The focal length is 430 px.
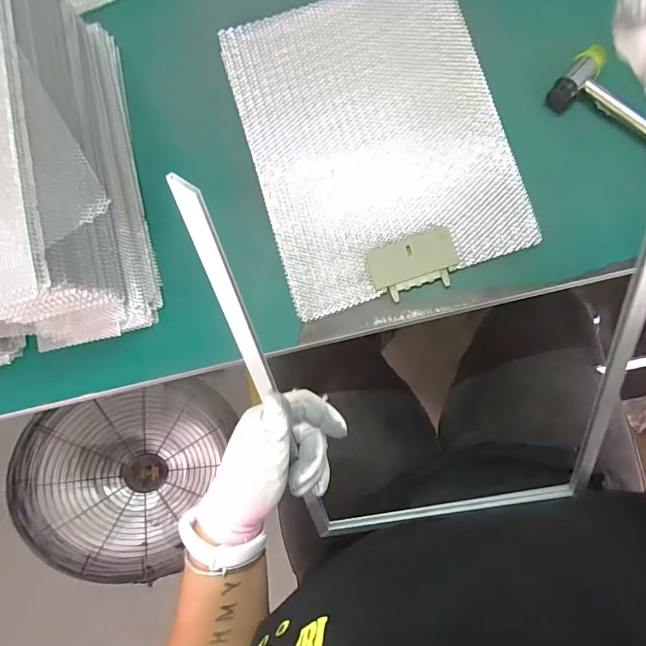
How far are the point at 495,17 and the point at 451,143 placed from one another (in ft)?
0.446

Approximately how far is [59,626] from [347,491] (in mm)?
1697

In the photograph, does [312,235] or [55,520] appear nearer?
[312,235]

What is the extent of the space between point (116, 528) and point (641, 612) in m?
0.943

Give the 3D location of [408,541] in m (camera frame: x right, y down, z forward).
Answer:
(0.064, 0.163, 0.298)

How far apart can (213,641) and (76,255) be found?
1.101 ft

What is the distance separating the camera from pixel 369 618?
0.236 metres

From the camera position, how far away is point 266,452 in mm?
310

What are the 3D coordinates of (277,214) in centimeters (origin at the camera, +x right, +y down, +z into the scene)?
(-4.3, -10.8, 46.7)

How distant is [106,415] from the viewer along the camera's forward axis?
0.909 m

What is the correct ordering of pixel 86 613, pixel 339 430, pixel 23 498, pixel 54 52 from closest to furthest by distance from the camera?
1. pixel 339 430
2. pixel 54 52
3. pixel 23 498
4. pixel 86 613

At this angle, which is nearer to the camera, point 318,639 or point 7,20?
point 318,639

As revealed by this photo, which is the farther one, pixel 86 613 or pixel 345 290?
pixel 86 613

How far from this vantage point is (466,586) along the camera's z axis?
0.241 meters

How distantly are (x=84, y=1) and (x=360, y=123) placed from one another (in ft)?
1.159

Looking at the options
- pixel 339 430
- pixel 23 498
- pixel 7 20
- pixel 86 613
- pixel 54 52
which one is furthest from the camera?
pixel 86 613

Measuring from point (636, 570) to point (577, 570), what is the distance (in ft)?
0.104

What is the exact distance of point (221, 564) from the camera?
1.065 feet

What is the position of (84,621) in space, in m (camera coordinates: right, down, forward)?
(-0.882, 1.124, 1.614)

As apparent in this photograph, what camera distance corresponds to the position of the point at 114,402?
3.049ft

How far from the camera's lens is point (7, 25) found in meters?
0.419

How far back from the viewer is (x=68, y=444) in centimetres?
89.6

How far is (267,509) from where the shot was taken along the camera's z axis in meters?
0.313
